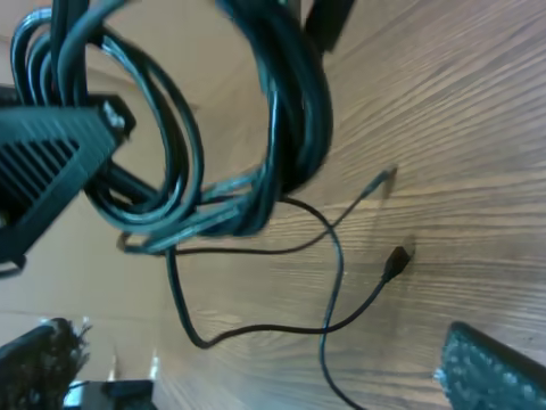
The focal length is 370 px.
the point at 405,89 camera range: 16 inches.
the point at 129,286 to the point at 419,338 straight line: 32 inches.
the point at 386,317 distance to camera: 14 inches.
distant one of the point at 484,54, the point at 129,286: The point at 129,286.
depth to the point at 419,338: 13 inches.
distance the point at 405,89 to the point at 539,34: 5 inches.
